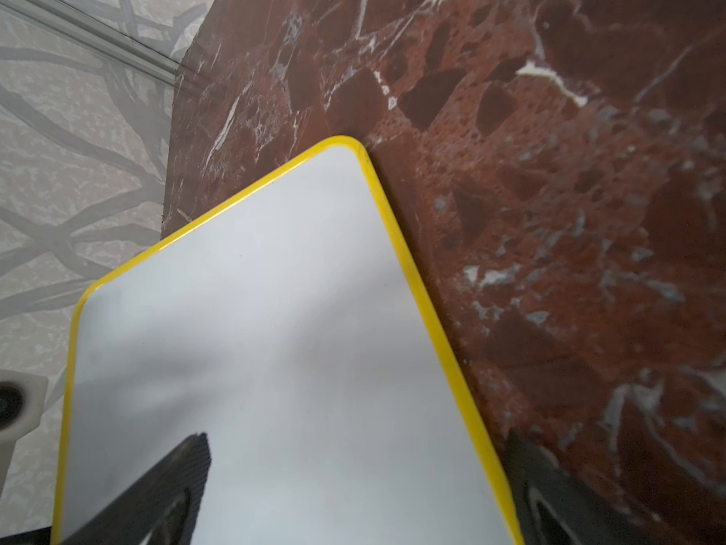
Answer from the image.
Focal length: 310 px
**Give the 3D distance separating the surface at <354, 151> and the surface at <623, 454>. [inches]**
5.7 inches

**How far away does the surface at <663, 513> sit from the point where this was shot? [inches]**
3.0 inches

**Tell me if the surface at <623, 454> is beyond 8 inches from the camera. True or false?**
false

